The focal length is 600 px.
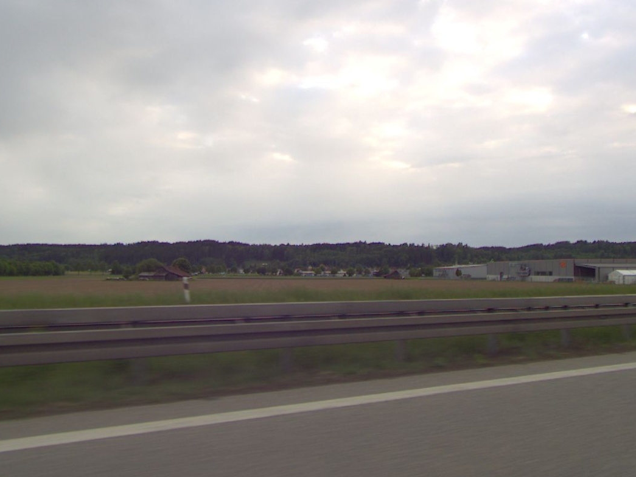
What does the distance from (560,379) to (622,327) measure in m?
5.26

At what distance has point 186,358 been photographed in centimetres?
792

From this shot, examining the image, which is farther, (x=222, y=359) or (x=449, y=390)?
(x=222, y=359)

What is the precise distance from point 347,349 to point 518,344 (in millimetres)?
3651

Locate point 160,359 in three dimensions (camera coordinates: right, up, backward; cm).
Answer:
(-206, -152, -763)

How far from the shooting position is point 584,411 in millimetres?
6230

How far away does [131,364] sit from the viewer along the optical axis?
21.7 feet

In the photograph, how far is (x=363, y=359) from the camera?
28.1 feet

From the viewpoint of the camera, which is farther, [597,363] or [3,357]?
[597,363]

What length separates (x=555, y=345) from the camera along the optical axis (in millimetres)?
10977

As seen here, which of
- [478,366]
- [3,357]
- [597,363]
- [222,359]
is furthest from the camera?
[597,363]

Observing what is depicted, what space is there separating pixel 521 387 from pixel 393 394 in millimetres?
1720

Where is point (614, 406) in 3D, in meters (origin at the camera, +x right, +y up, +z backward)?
(3.10, -1.70, -6.47)

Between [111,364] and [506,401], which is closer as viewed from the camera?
[506,401]

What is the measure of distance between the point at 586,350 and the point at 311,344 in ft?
17.8

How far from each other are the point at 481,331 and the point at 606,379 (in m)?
1.96

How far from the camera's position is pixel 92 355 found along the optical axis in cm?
606

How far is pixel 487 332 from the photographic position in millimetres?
9658

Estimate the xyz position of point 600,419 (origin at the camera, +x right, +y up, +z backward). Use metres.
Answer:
(2.70, -1.67, -5.90)

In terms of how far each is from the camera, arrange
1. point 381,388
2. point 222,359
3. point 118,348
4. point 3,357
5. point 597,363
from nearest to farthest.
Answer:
point 3,357 < point 118,348 < point 381,388 < point 222,359 < point 597,363

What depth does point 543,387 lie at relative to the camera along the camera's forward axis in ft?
24.2

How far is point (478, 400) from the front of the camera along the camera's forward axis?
21.3 feet

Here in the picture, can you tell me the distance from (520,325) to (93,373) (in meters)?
6.67
